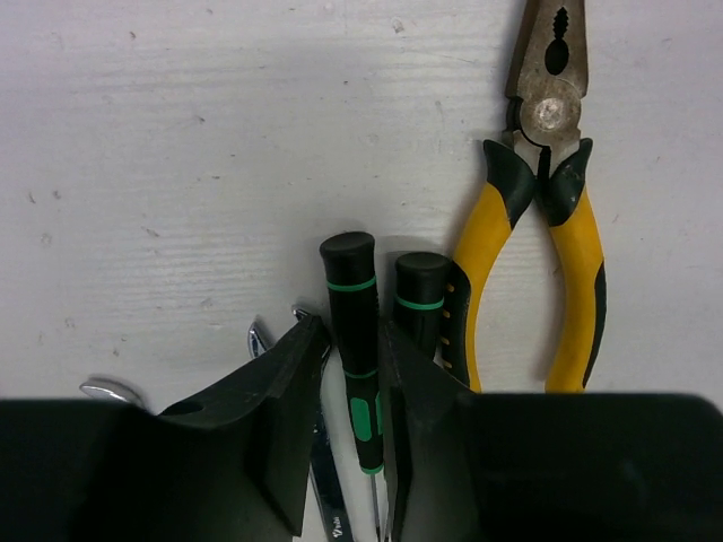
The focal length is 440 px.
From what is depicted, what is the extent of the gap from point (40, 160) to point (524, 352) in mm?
176

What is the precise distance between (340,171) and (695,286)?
0.453 ft

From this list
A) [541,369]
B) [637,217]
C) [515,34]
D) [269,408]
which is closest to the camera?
[269,408]

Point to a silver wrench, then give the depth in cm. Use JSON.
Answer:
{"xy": [325, 497], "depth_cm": 18.8}

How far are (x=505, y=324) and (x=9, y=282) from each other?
17.3 centimetres

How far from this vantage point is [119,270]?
0.481 ft

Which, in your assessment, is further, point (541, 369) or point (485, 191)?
point (541, 369)

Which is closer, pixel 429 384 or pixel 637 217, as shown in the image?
pixel 429 384

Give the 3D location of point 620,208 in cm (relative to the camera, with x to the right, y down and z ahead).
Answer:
(8.8, -2.4, 15.0)

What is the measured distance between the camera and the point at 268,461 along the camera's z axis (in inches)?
2.80

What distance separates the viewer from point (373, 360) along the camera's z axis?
15.1 cm

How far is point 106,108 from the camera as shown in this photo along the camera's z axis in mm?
128

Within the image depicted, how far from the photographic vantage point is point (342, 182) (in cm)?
14.1

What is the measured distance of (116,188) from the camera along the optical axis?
13.7 cm

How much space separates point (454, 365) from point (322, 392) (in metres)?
0.052

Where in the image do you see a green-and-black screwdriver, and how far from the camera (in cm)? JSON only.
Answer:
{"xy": [351, 294], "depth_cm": 13.8}

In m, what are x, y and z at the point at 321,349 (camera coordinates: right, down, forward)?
(-0.014, 0.024, 0.148)

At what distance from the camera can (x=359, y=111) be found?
5.24 inches

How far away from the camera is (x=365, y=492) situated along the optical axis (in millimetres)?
190
